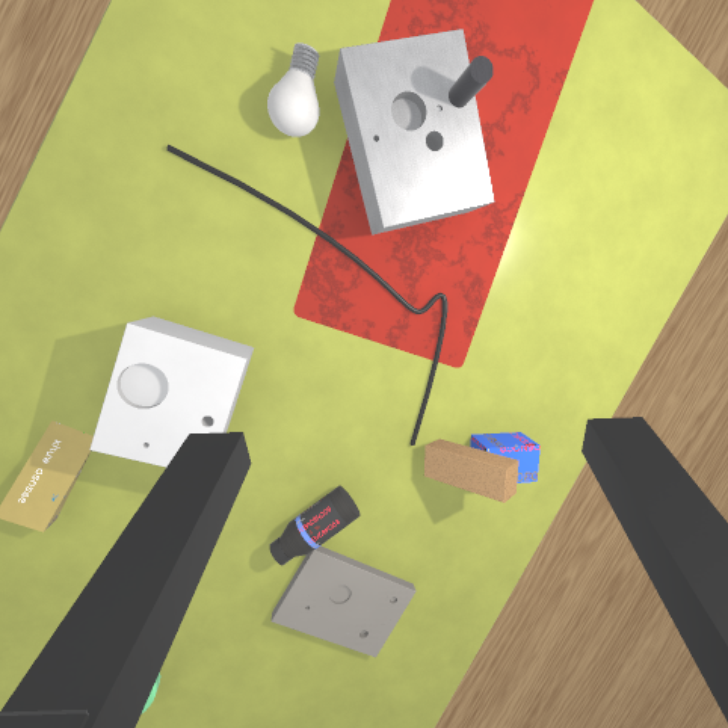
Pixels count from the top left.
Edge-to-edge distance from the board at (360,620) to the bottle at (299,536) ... 0.7 centimetres
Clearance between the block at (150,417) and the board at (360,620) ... 16.9 centimetres
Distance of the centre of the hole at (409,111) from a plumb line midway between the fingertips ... 21.6 centimetres
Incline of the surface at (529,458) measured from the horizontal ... 0°
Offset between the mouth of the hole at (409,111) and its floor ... 1.9 centimetres
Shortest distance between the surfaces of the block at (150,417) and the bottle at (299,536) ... 11.8 centimetres
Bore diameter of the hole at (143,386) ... 4.4 centimetres
